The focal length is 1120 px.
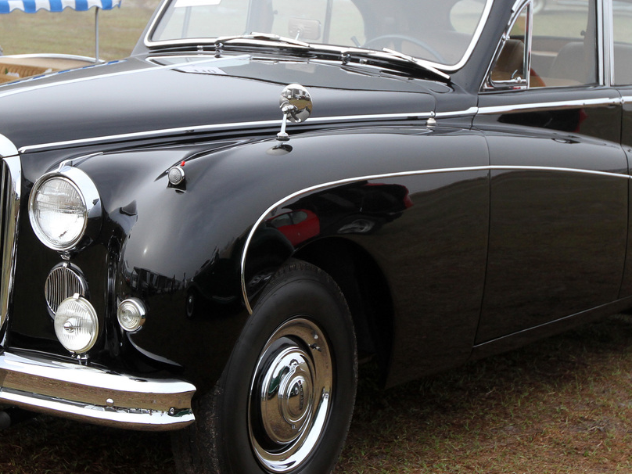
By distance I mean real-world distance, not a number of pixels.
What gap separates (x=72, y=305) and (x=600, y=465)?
6.44 feet

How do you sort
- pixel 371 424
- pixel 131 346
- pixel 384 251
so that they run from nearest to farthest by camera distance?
pixel 131 346, pixel 384 251, pixel 371 424

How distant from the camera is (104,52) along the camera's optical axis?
15815mm

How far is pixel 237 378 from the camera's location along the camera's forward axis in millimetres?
3029

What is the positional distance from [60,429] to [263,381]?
3.65 feet

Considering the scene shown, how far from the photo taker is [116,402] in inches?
112

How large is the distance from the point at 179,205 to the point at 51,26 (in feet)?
57.1

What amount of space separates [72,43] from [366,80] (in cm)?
1375

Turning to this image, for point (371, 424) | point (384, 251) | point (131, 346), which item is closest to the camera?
point (131, 346)

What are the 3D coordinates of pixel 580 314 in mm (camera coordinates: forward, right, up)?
(4392, 1023, -297)

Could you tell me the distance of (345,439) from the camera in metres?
3.50

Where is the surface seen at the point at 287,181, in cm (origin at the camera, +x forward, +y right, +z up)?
(312, -8, 15)

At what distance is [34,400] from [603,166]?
95.6 inches

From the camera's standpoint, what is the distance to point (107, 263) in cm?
294

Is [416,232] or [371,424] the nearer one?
[416,232]

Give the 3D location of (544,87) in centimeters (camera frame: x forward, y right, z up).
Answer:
(433, 88, 57)

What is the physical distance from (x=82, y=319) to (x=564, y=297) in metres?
2.02

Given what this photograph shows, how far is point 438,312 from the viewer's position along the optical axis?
3669 mm

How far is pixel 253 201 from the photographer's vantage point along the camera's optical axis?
301cm

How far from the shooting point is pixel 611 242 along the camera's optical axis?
14.4 ft

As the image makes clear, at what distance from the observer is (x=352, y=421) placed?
13.8 feet

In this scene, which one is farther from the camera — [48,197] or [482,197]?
[482,197]
